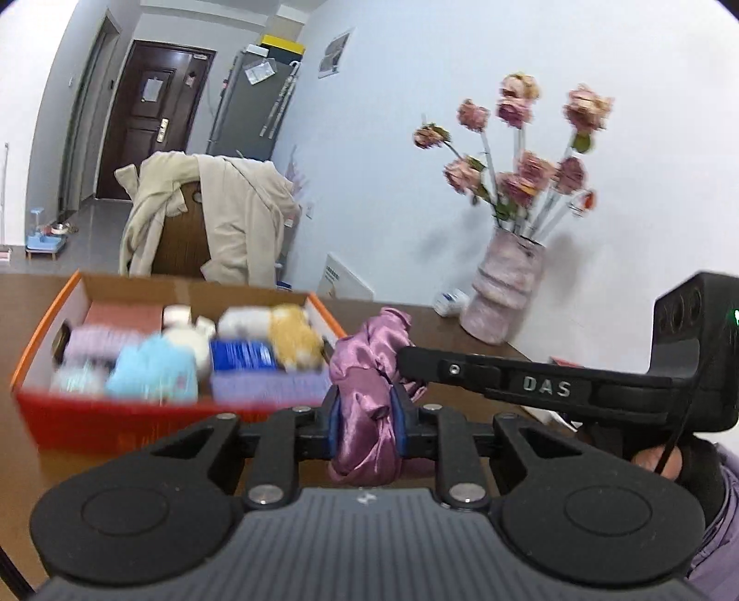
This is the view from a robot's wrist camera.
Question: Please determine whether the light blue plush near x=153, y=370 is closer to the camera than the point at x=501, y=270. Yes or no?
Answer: yes

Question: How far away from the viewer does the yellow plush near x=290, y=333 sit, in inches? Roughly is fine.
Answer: about 16 in

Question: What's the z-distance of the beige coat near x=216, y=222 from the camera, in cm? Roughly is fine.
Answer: about 95 cm

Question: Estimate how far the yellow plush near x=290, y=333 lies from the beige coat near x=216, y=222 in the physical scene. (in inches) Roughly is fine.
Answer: about 28 in

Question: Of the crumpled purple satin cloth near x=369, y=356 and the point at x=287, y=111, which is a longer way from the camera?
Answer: the point at x=287, y=111

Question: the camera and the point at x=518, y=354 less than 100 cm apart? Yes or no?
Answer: yes

